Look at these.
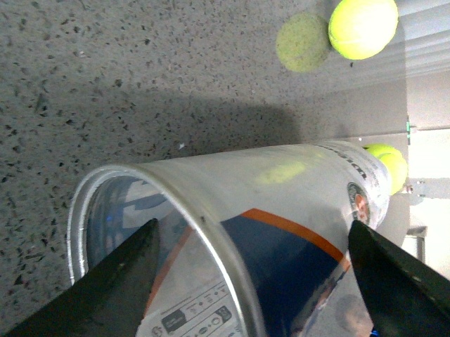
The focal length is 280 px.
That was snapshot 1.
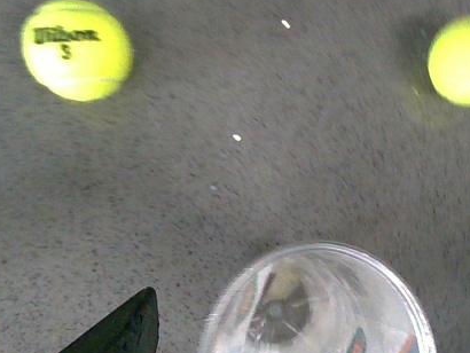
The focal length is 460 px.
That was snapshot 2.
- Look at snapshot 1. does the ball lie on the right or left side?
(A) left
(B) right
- B
